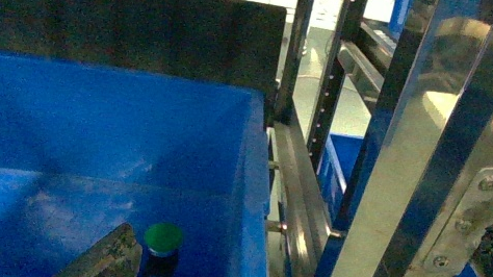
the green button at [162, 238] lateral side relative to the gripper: left
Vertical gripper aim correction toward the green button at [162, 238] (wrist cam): down
